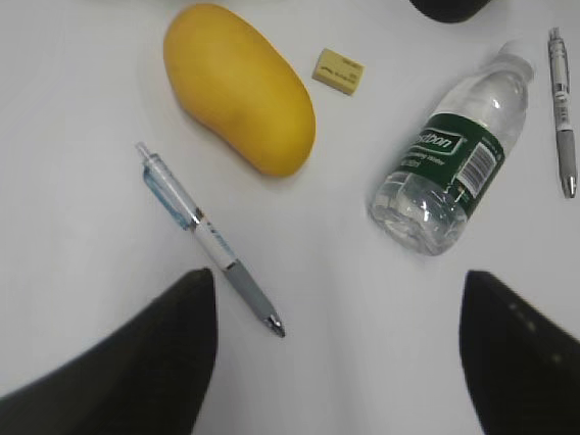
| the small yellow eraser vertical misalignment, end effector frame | up by 1.2 centimetres |
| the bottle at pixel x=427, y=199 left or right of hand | right |
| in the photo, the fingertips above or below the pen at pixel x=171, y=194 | below |
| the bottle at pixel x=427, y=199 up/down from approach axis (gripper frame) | down by 5.3 centimetres |
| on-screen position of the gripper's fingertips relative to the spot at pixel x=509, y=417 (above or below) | above |
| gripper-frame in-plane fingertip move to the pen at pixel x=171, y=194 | left by 9.7 centimetres, down by 4.8 centimetres |
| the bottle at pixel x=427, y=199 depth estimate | 30.6 centimetres |
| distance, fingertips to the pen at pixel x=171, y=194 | 20.6 centimetres |
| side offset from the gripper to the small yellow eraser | right by 0.3 centimetres |
